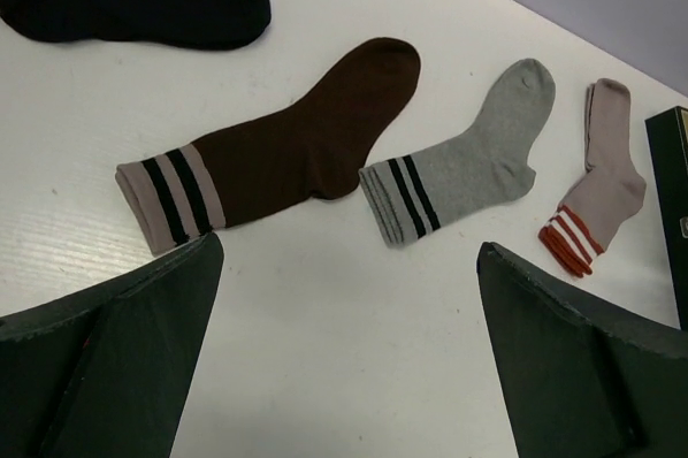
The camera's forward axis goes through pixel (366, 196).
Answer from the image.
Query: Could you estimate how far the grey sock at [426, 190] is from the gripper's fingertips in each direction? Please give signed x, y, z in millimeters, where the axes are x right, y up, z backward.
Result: (64, 23, -293)
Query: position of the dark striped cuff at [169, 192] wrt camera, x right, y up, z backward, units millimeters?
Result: (-149, 3, -339)
